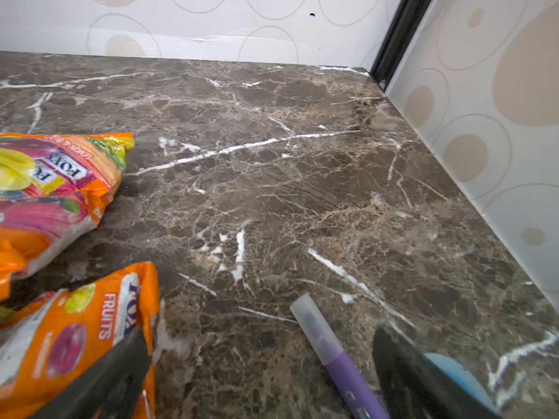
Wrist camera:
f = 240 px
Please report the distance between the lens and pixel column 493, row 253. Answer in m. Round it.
Looks like 0.22 meters.
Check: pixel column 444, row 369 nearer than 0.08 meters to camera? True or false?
False.
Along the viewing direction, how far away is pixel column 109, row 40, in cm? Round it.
It's roughly 33 centimeters from the lens.
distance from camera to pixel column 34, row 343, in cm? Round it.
9 centimeters or so.
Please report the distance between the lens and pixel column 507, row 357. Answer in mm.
167 millimeters, roughly.
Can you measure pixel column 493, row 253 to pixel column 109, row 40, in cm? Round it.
My estimate is 52 centimeters.
